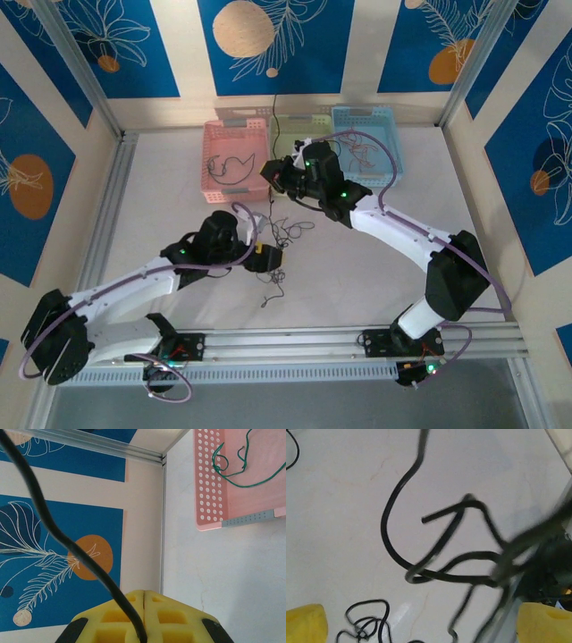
Input: Camera-to-point at (286, 492) range? Reply in plain English.
Output: In camera coordinates, the point at (286, 492) has a depth of 212 millimetres.
Input: Which one is farther, camera-wise: the point at (397, 638) or the point at (532, 550)? Reply in plain English.
Output: Given the point at (397, 638) and the point at (532, 550), the farther one from the lens is the point at (532, 550).
Input: Give the depth of the point at (458, 608) relative to the camera. Reply in plain English.
Output: From the lens, the point at (458, 608) is about 298 millimetres away.
Input: What's the range from the camera to the point at (459, 442)? Reply in plain English.
Output: In this image, the depth of the point at (459, 442) is roughly 376 millimetres.
Input: Which is nearer in depth, the point at (387, 635) or the point at (569, 445)? Reply in plain English.
Output: Of the point at (387, 635) and the point at (569, 445), the camera is closer to the point at (387, 635).
